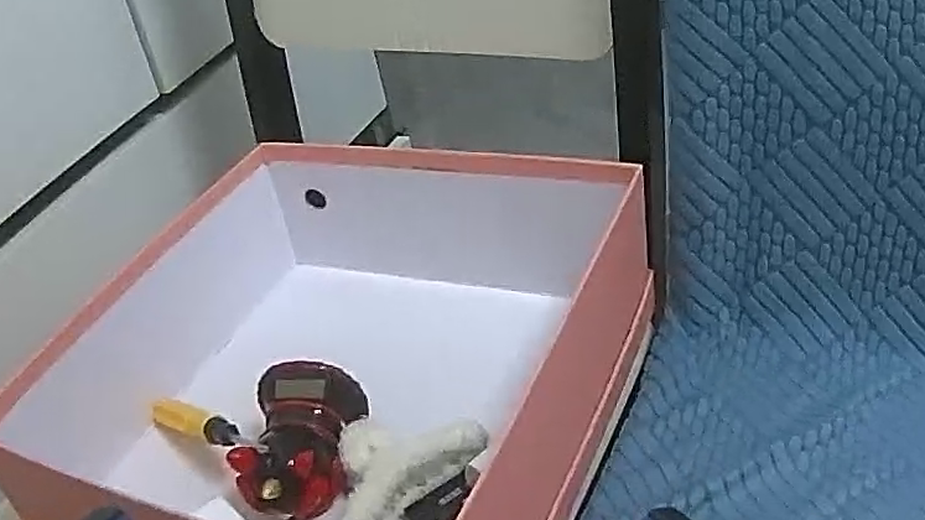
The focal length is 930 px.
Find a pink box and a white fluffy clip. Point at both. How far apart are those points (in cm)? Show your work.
Pink box: at (479, 289), depth ≈ 69.2 cm
White fluffy clip: at (389, 467), depth ≈ 52.6 cm
Difference in the image plane ≈ 12.9 cm
Depth difference = 69.2 − 52.6 = 16.6 cm
Total distance = √(difference in the image plane² + depth difference²) = √(12.9² + 16.6²) = 21.0 cm
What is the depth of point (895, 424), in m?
0.49
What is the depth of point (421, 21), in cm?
63.7
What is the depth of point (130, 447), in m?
0.63
